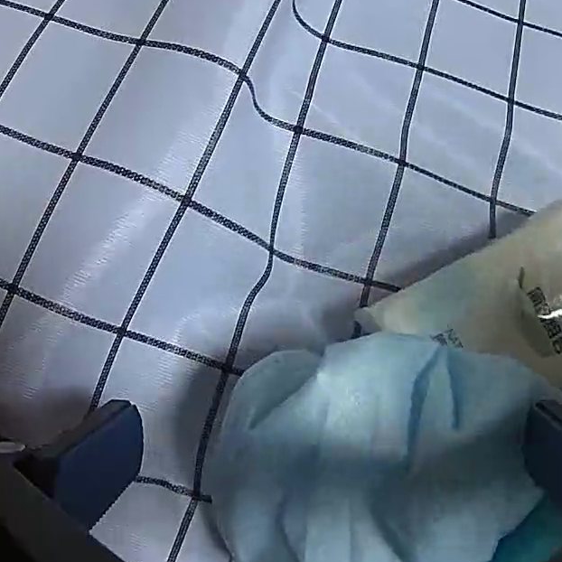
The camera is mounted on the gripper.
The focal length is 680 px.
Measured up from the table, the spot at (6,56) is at 2.4 centimeters.
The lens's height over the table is 18.6 centimeters.
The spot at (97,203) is 2.2 centimeters above the table.
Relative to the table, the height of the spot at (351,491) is 3.3 centimeters.
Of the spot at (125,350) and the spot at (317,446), the spot at (317,446) is higher.
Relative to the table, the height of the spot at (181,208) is 1.8 centimeters.
